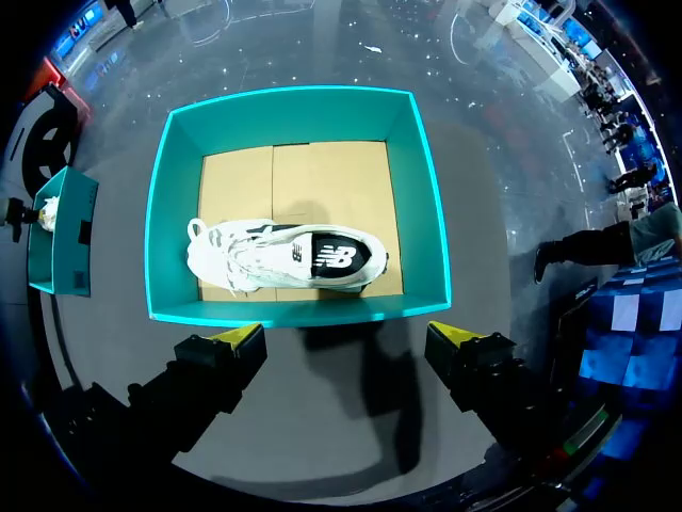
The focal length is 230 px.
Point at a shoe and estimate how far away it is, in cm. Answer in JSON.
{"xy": [259, 253], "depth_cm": 25.8}
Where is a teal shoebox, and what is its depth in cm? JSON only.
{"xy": [318, 112], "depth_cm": 29.9}
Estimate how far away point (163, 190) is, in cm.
23.3
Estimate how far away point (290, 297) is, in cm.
34.5
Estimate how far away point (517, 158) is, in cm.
137.0
